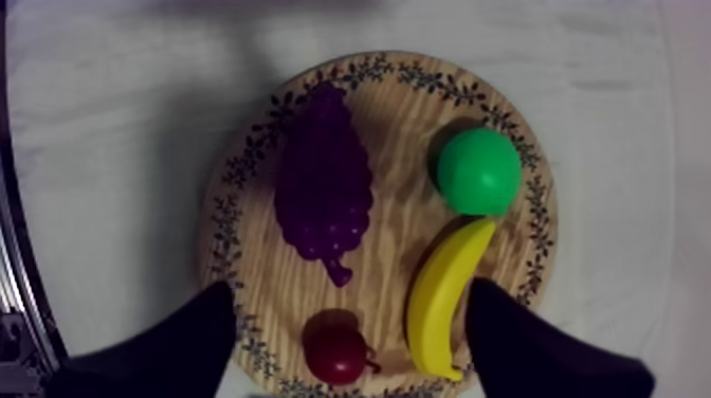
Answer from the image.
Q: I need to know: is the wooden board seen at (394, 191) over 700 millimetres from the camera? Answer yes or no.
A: no
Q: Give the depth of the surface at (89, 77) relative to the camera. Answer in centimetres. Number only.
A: 24.2
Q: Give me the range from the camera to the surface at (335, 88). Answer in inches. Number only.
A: 11.0
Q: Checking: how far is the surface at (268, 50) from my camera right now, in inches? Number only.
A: 10.7
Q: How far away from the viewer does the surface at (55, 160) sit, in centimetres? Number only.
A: 24.3
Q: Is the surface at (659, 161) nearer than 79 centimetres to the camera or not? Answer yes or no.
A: yes
